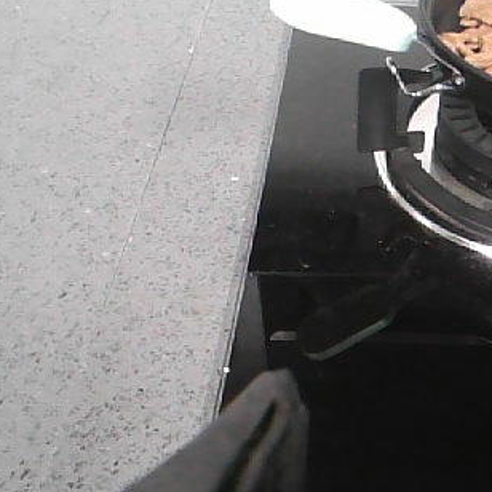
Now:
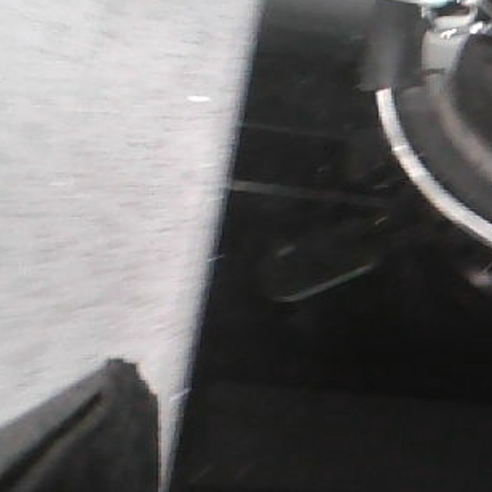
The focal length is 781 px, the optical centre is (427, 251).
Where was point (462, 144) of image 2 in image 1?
[442, 181]
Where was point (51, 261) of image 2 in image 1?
[126, 289]
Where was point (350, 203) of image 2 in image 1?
[358, 234]
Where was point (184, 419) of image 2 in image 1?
[233, 387]
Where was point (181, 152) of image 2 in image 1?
[223, 212]
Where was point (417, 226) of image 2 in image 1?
[413, 245]
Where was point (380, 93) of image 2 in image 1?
[376, 154]
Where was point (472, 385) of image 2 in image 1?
[467, 351]
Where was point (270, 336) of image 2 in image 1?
[299, 327]
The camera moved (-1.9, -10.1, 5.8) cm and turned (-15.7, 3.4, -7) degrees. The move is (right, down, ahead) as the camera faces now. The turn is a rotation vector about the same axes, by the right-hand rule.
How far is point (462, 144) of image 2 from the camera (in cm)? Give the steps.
In image 1: (442, 181)
Lens distortion: small
Without the rotation = (442, 181) rotated by (15.7, -3.4, 7) degrees = (418, -46)
Shift in y = -46 - 144 = -190 px
Pixels from centre = -46 - 251 = -297 px
Depth = (focal length * move down - pixels from centre * move ahead) / shift = (781 * (-10.1) - (-297) * 5.8) / (-190) = (-7888.1 - (-1722.6)) / (-190) = -6165.5 / (-190) = 32.5 cm
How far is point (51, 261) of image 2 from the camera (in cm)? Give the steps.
In image 1: (126, 289)
Lens distortion: small
Without the rotation = (126, 289) rotated by (15.7, -3.4, 7) degrees = (72, 28)
Shift in y = 28 - 261 = -233 px
Pixels from centre = 28 - 251 = -223 px
Depth = (focal length * move down - pixels from centre * move ahead) / shift = (781 * (-10.1) - (-223) * 5.8) / (-233) = (-7888.1 - (-1293.4)) / (-233) = -6594.7 / (-233) = 28.3 cm
